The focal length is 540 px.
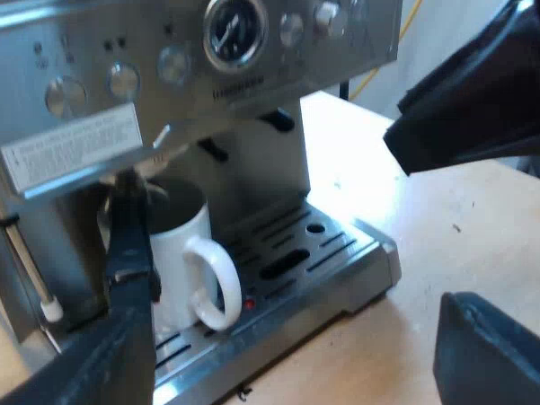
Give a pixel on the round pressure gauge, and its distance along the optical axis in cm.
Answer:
(235, 27), 31.4 cm

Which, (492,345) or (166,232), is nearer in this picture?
(492,345)

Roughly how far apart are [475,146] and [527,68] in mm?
35

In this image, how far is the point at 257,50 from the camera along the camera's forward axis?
1.083 feet

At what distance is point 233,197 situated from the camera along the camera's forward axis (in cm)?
51.8

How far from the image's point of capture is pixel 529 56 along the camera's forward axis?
0.175 metres

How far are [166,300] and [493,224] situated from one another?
39.6cm

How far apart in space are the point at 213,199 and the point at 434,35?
124.2 centimetres

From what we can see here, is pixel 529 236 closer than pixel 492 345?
No

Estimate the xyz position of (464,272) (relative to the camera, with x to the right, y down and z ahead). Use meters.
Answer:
(0.200, 0.072, 0.557)

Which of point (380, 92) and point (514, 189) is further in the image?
point (380, 92)

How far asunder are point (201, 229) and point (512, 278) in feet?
1.095

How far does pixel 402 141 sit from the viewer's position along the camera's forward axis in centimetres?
22.1

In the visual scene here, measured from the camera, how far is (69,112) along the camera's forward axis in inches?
10.55

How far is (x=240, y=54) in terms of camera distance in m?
0.323

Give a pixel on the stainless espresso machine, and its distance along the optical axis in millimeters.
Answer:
[252, 88], 339 millimeters

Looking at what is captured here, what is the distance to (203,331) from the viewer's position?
428 mm

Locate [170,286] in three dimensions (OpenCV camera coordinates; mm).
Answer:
(-74, 62, 402)

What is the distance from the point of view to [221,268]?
374mm
